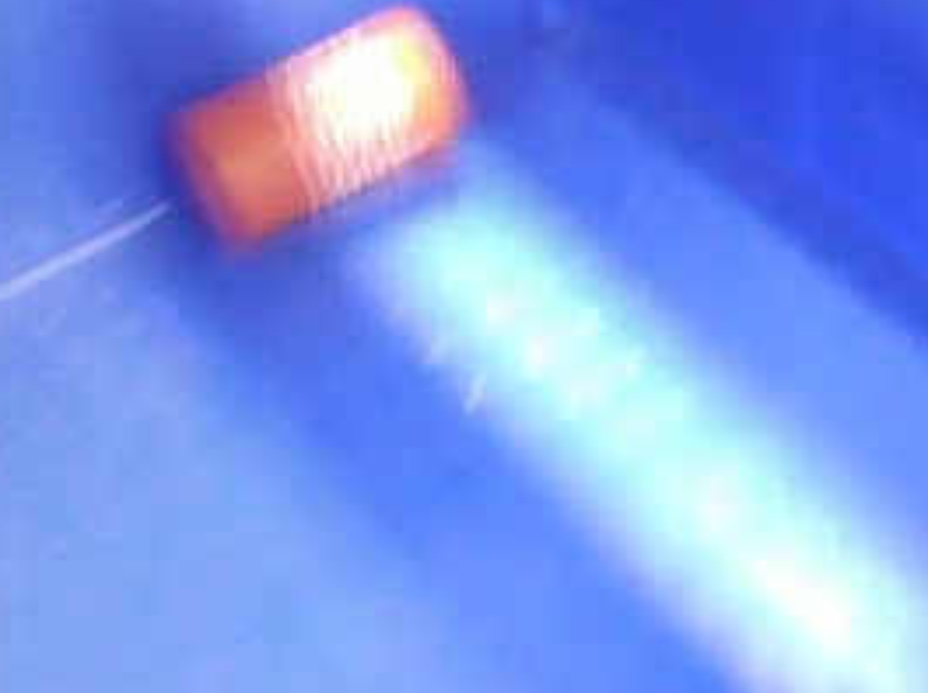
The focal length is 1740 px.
> To grasp the orange-red cylinder at (313, 117), what opening width is needed? Tell me briefly.
Looks like 4.8 cm.
> Quick check: how far is the blue bin at (891, 194) from the orange-red cylinder at (313, 117)? Tell me briefly.
Around 17.4 cm.
> Measure the orange-red cylinder at (313, 117) for me, longest side. Tell me briefly.
9.4 cm, roughly.
> Estimate the distance from the camera to the blue bin at (891, 194). Answer in a sentence.
Its depth is about 49.1 cm.
